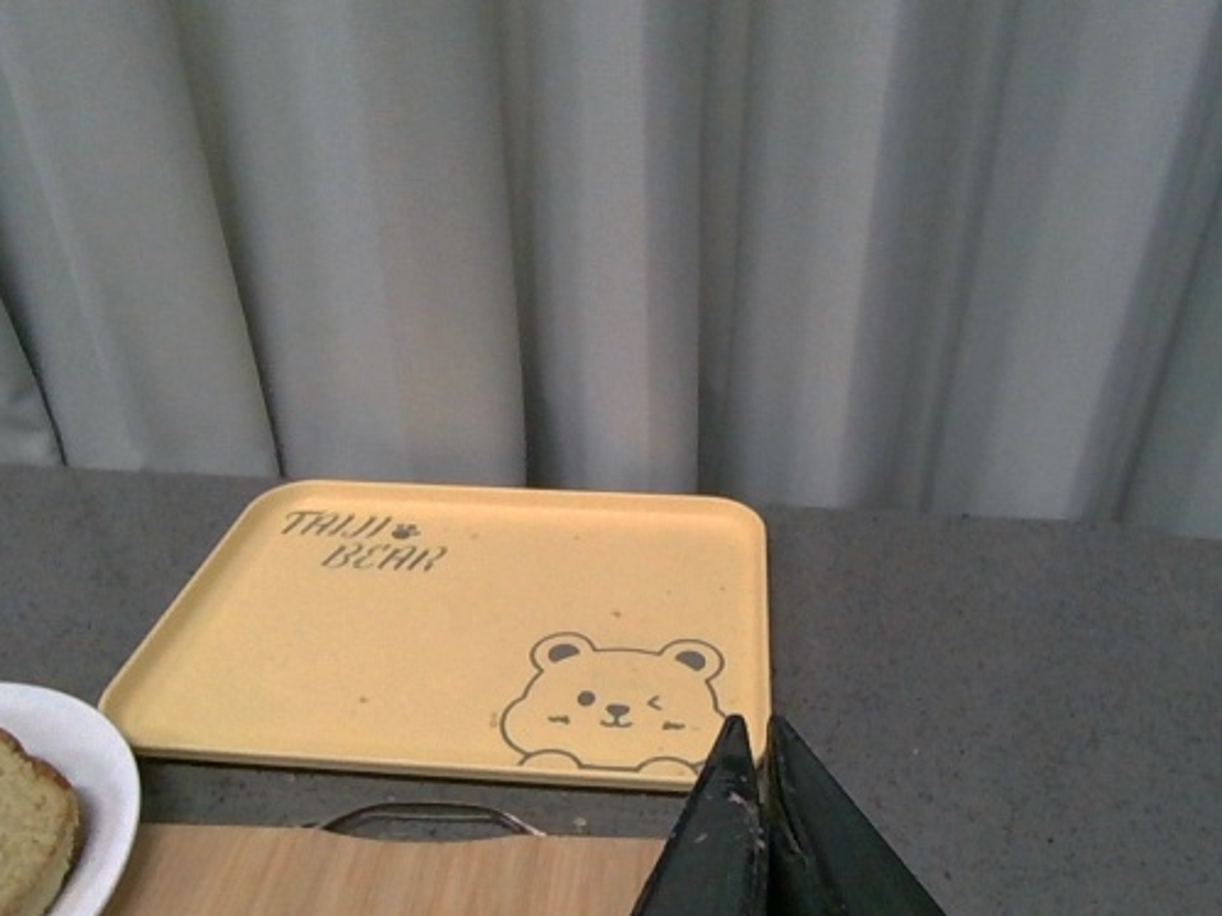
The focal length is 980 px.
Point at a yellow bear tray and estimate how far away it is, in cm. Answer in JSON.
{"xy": [400, 628], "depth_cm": 51.7}
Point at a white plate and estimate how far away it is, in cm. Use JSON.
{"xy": [57, 726], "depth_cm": 40.7}
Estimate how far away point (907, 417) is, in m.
0.618
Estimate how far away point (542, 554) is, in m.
0.577
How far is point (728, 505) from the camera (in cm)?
60.3
